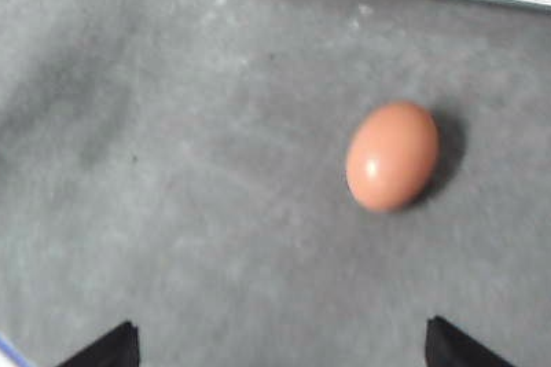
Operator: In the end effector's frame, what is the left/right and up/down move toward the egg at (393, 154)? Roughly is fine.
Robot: 5 centimeters right, 2 centimeters down
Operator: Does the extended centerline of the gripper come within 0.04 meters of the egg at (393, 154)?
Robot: no
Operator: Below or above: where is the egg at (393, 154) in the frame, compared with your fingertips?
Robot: above
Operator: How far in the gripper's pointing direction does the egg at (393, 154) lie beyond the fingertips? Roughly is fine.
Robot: 19 centimeters
